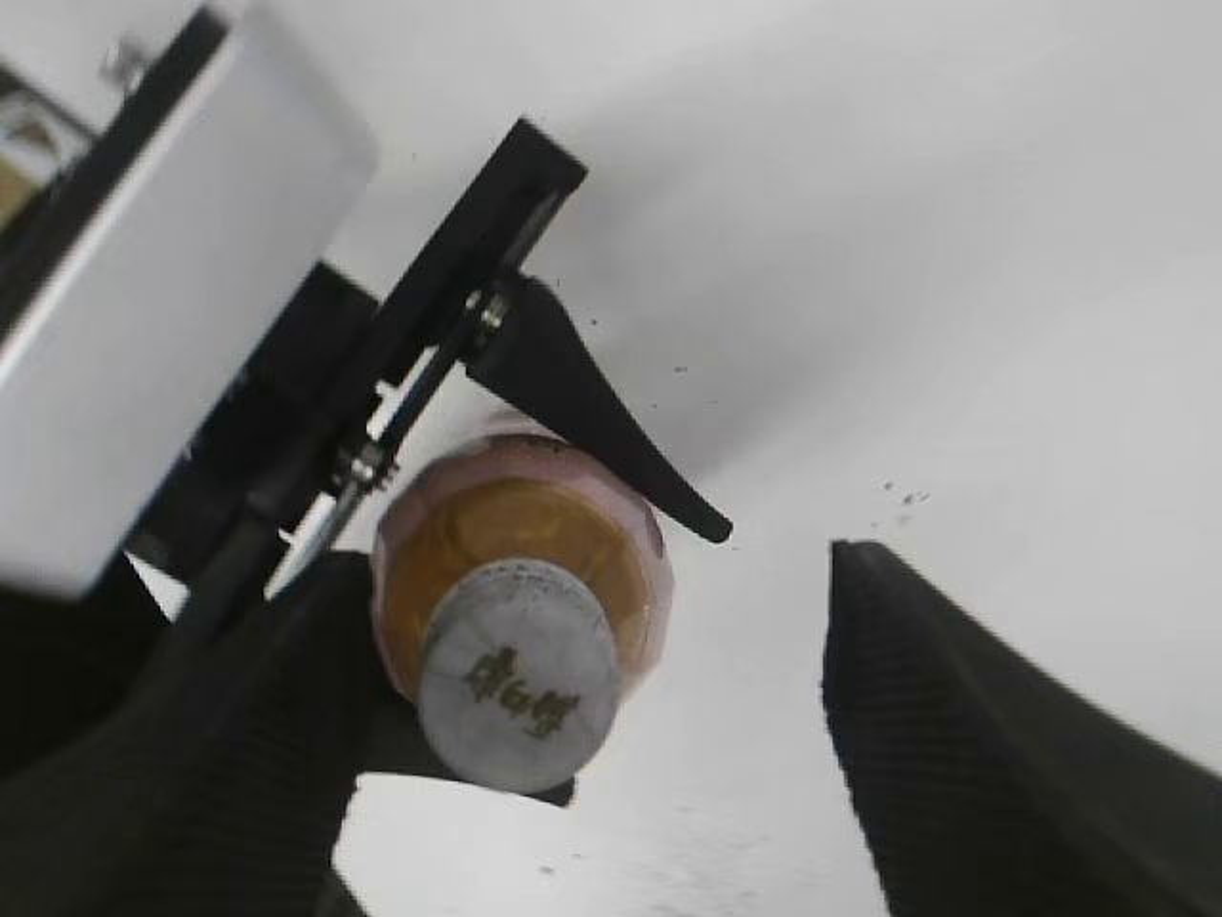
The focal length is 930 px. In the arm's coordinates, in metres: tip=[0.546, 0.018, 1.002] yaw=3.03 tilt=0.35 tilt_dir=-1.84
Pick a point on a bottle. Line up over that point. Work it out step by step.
Bottle: at (524, 577)
Where the gripper would land: (594, 570)
Gap right in the image ≈ -0.011 m
Gap up in the image ≈ 0.001 m
Image right, in the arm's axes = (cos(yaw), sin(yaw)) = (cos(3.03), sin(3.03)) = (-0.994, 0.111)
Image up, in the arm's axes = (-sin(yaw), cos(yaw)) = (-0.111, -0.994)
Move = gap right × image right + gap up × image up = -0.011 × (-0.994, 0.111) + 0.001 × (-0.111, -0.994) = (0.011, -0.002) m
Target = tip + move = (0.546, 0.018) + (0.011, -0.002) = (0.557, 0.016) m
Length of the move = √(0.011² + (-0.002)²) = 0.011 m
Lined up to begin with (within 0.02 m)? 0.011 < 0.02, so yes
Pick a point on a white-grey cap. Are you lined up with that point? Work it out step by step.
White-grey cap: at (520, 673)
Where the gripper would land: (594, 570)
Gap right in the image ≈ -0.012 m
Gap up in the image ≈ -0.011 m
Image right, in the arm's axes = (cos(yaw), sin(yaw)) = (cos(3.03), sin(3.03)) = (-0.994, 0.111)
Image up, in the arm's axes = (-sin(yaw), cos(yaw)) = (-0.111, -0.994)
Move = gap right × image right + gap up × image up = -0.012 × (-0.994, 0.111) + (-0.011) × (-0.111, -0.994) = (0.013, 0.010) m
Target = tip + move = (0.546, 0.018) + (0.013, 0.010) = (0.559, 0.028) m
Length of the move = √(0.013² + 0.010²) = 0.016 m
Lined up (within 0.02 m)? 0.016 < 0.02, so yes
